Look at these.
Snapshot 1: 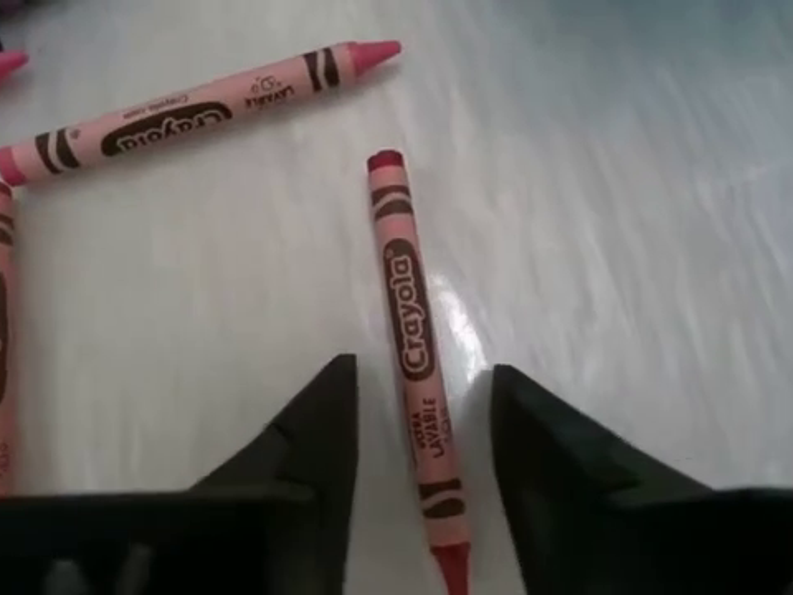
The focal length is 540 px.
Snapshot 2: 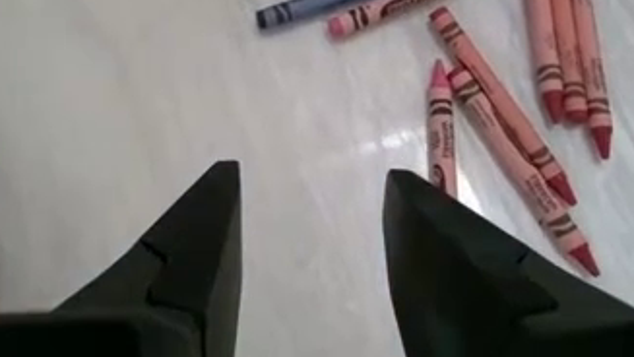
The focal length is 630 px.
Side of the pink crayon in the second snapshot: right.
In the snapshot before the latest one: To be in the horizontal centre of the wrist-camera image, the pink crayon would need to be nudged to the right.
